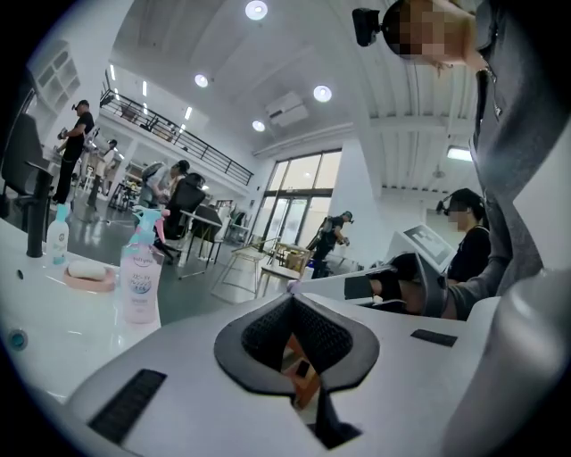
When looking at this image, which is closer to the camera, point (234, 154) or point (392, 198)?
point (392, 198)

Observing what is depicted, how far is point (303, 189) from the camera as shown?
485.2 centimetres

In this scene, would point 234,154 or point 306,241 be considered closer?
point 306,241

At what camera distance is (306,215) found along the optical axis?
452.3 cm

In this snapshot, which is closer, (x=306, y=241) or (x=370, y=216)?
(x=370, y=216)

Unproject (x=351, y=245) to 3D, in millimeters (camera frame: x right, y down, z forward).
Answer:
(1446, 428, 2968)

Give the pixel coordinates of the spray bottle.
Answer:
(140, 268)

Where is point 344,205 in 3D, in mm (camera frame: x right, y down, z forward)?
(1444, -550, 3384)

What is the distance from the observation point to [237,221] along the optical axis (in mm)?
5457

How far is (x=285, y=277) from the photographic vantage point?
109.2cm

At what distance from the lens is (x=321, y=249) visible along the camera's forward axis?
7.042ft

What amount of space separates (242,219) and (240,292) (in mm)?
4475

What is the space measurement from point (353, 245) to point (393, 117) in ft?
8.351

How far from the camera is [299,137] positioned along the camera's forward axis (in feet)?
15.123

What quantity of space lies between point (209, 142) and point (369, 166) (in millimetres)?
6057

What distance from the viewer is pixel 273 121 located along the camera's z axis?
14.976ft

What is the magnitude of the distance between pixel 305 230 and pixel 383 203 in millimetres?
2398

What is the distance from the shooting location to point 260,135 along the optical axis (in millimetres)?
5551
